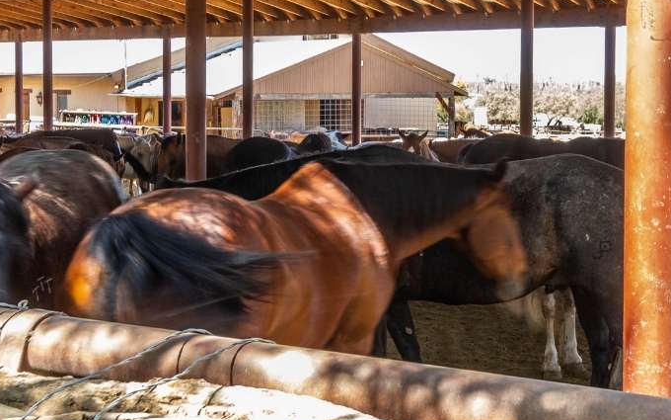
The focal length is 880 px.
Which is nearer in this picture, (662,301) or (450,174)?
(662,301)

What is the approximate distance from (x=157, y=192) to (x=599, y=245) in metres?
2.86

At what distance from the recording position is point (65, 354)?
235 cm

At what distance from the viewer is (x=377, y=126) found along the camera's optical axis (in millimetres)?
35941

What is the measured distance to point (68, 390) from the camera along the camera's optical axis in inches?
83.6

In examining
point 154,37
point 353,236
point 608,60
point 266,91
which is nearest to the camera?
point 353,236

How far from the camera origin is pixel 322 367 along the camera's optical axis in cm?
201

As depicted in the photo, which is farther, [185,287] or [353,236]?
[353,236]

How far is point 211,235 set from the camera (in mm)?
3130

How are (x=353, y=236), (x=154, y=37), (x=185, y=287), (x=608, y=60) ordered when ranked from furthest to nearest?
(x=154, y=37)
(x=608, y=60)
(x=353, y=236)
(x=185, y=287)

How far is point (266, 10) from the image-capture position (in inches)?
711

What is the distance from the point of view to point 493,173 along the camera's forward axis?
484 cm

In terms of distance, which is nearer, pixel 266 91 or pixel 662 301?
pixel 662 301

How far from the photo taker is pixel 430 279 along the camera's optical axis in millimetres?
5633

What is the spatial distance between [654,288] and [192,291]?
1.63 metres

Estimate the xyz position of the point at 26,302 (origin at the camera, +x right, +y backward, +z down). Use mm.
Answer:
(-919, -2700, 276)

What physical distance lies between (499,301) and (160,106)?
32896mm

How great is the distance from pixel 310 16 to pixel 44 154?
12.0 meters

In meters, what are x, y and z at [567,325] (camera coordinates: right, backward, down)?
(1.86, -6.98, 0.93)

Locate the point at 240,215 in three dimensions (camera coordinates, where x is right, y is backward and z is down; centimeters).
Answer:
(-35, -333, 2)

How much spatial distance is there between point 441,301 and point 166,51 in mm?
16742

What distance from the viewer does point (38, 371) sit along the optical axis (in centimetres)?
240

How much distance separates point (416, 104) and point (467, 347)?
3014 centimetres
